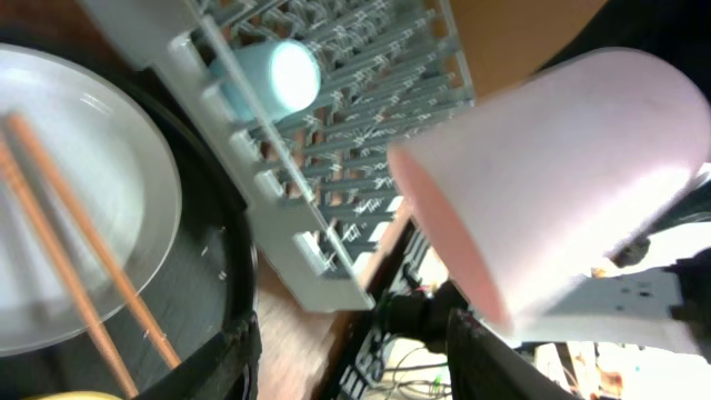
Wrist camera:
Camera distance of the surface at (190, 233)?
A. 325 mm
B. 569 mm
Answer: A.
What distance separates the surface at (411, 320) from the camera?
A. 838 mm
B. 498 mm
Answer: B.
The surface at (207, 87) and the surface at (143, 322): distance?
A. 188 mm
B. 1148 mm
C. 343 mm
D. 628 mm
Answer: A.
